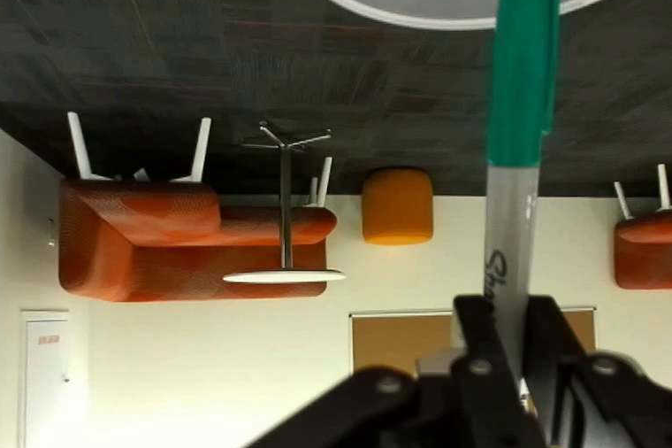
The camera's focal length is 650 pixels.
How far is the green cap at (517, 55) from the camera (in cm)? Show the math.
Real span ≈ 1.4 cm
Edges: (492, 54), (556, 59)
Span in the image = √((556 - 492)² + (59 - 54)²) = 64 px
Distance from the camera = focal length · real span / span in the image = 650 · 1.4 / 64 = 14.2 cm
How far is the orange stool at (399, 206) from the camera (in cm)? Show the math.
Real span ≈ 46.0 cm
Edges: (362, 206), (431, 206)
Span in the image = 431 - 362 = 69 px
Distance from the camera = focal length · real span / span in the image = 650 · 46.0 / 69 = 433.3 cm
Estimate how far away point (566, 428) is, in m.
0.133
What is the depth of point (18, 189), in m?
2.957
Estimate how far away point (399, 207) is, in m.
4.203
